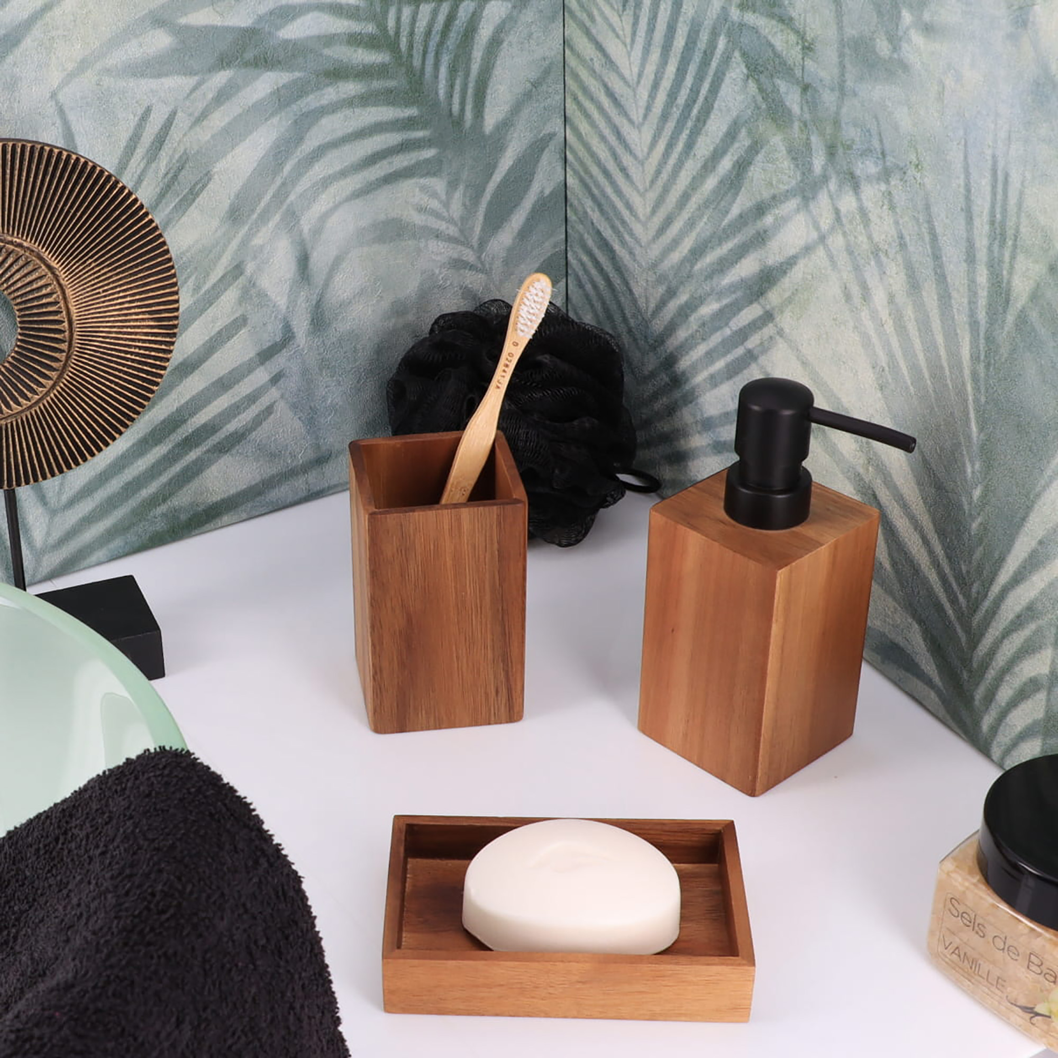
1. Nearer to camera: the black loofah at [534, 410], or the wooden soap dispenser? Tell me briefly.
The wooden soap dispenser, it seems.
2. Nearer to camera: the wooden soap dish, or the black square block? Tell me briefly.
The wooden soap dish, it seems.
3. From the camera, how far is the bamboo toothbrush, in mm? Tell me briefly.
828 mm from the camera.
4. What's the overall length of the wooden soap dish, in mm? Tell me briefly.
127 mm, roughly.
